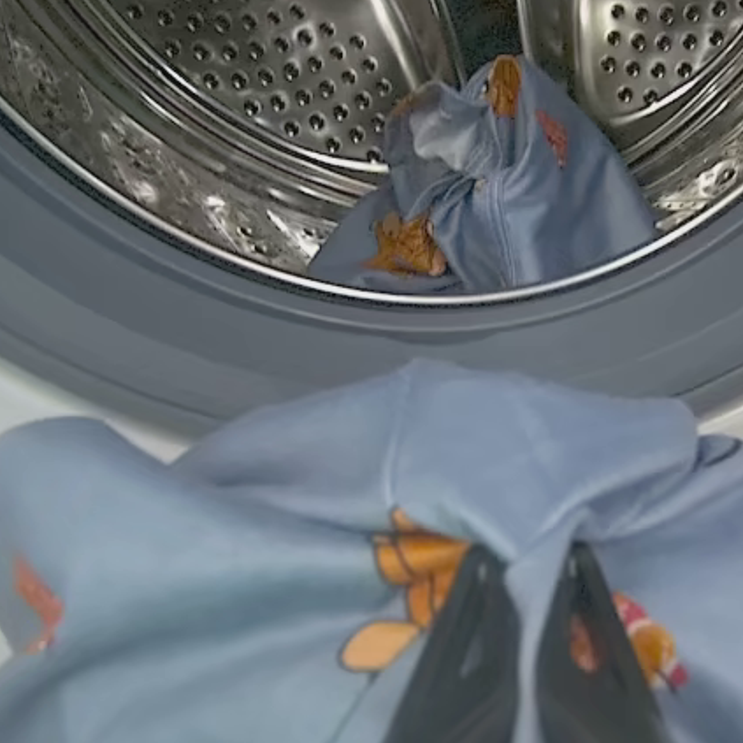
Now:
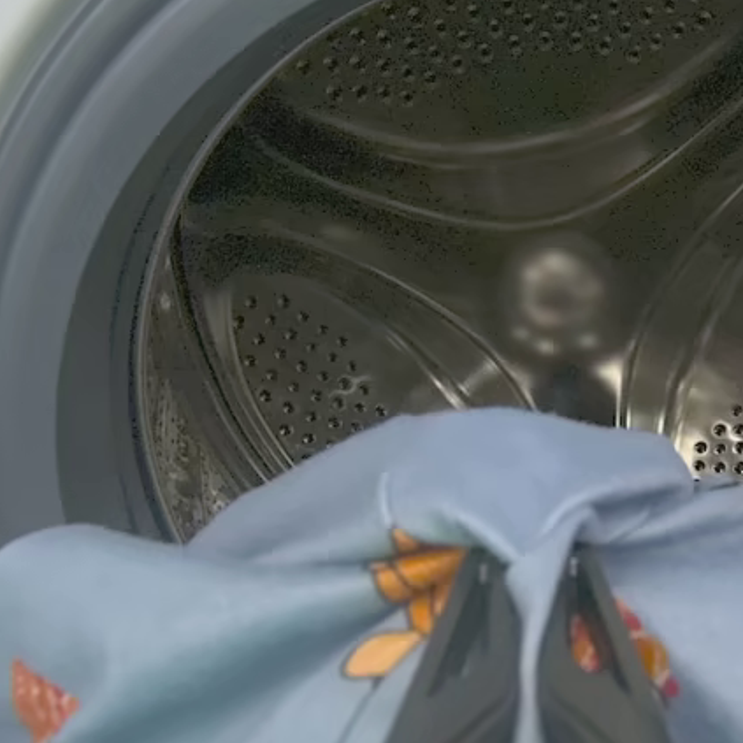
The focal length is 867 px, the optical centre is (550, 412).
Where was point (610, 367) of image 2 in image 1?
out of view
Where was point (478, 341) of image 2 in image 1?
out of view
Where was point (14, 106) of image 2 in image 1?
out of view
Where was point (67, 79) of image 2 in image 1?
out of view
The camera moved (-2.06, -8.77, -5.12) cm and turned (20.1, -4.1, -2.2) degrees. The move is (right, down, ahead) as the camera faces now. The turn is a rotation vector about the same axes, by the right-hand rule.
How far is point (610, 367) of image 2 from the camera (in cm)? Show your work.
Match in image 1: out of view, so can't triangulate
Estimated depth ≈ 56.8 cm
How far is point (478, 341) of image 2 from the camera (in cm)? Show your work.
Match in image 1: out of view, so can't triangulate
Estimated depth ≈ 56.1 cm
